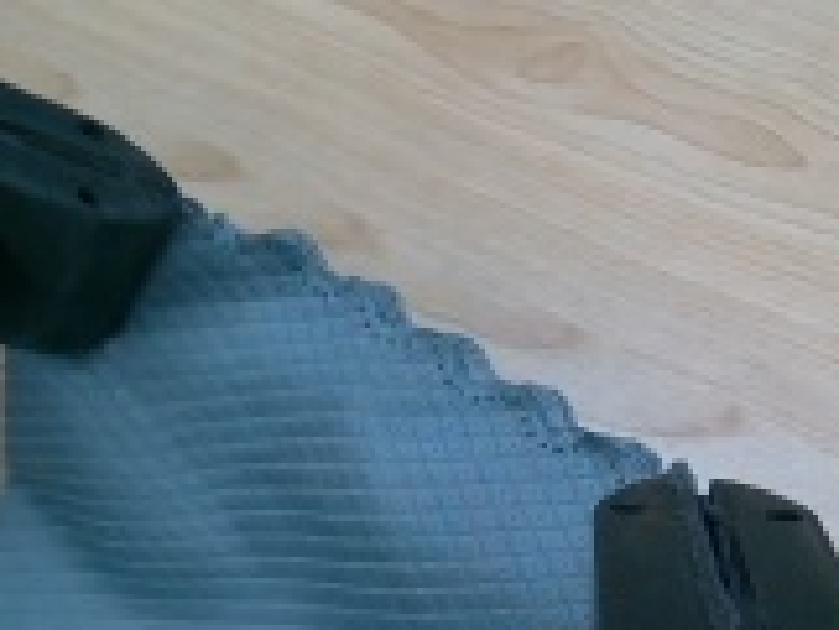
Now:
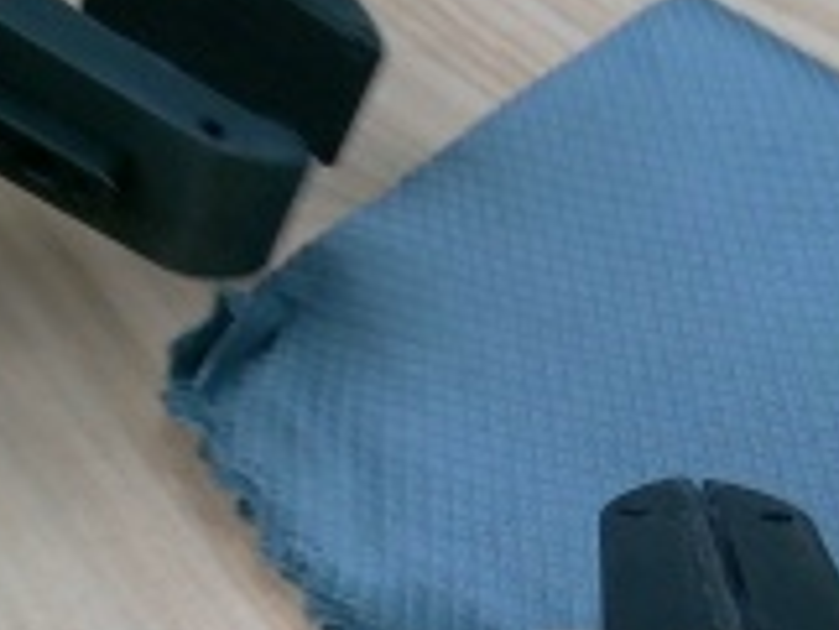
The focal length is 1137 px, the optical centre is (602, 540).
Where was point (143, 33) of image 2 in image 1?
moved
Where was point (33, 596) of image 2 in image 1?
out of view
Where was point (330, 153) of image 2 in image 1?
moved
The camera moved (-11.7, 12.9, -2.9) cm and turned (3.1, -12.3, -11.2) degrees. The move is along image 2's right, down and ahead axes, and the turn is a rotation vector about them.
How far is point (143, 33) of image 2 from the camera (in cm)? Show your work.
In image 1: it moved, so can't triangulate
Depth by eye ≈ 15.8 cm
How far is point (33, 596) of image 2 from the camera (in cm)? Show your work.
In image 1: out of view, so can't triangulate
Depth by eye ≈ 16.5 cm
